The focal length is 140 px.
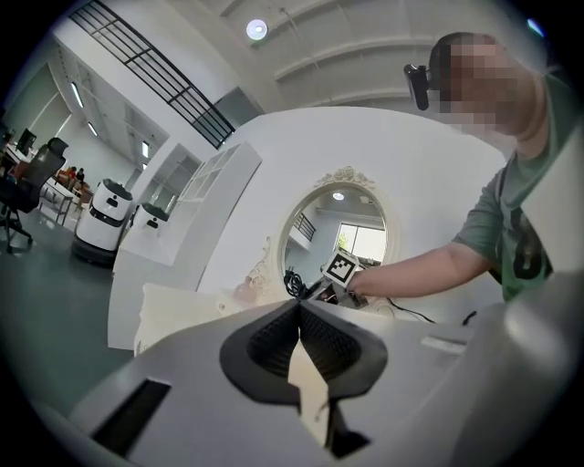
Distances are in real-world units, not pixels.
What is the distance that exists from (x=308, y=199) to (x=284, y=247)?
0.29 meters

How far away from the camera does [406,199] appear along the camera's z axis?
1.661ft

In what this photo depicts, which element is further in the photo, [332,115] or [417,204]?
[332,115]

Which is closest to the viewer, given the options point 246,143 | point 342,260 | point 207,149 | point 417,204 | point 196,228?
point 342,260

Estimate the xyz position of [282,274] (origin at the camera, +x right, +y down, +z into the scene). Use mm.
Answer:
(-51, 189, 609)

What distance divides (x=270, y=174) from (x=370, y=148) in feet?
2.46

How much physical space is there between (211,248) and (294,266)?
0.72 metres

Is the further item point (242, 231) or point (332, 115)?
point (332, 115)

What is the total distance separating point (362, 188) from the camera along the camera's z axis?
57.9 centimetres

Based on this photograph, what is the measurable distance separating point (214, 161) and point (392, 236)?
69.08 inches

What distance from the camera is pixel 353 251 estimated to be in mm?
544

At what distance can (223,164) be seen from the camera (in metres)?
1.13

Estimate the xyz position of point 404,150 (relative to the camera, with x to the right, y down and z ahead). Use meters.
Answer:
(0.639, -0.471, 0.596)

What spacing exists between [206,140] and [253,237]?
3.11 metres

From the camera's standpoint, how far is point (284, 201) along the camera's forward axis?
84.9 cm

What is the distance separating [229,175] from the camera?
3.298 ft

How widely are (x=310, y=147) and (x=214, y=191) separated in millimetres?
816

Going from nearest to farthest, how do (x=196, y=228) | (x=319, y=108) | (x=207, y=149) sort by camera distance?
(x=196, y=228), (x=319, y=108), (x=207, y=149)

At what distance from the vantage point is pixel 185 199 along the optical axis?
1290mm

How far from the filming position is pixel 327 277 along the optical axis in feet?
1.04

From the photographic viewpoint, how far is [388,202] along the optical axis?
0.50 m

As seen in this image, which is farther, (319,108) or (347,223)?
(319,108)

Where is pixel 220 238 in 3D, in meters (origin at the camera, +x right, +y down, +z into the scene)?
(-0.581, 0.048, 1.018)
